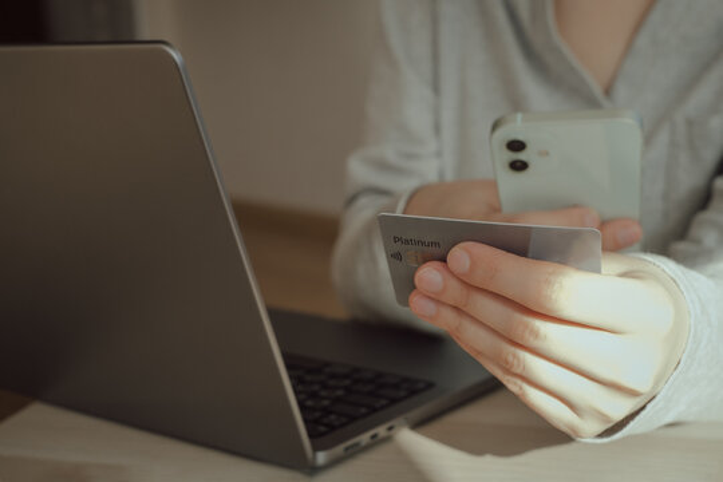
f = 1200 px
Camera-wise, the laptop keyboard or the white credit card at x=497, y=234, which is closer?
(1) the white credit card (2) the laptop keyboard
1
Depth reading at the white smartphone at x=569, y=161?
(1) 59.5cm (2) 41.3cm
1
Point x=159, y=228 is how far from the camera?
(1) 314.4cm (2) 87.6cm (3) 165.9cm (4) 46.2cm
4
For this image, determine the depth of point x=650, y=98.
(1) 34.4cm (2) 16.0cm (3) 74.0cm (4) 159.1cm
3
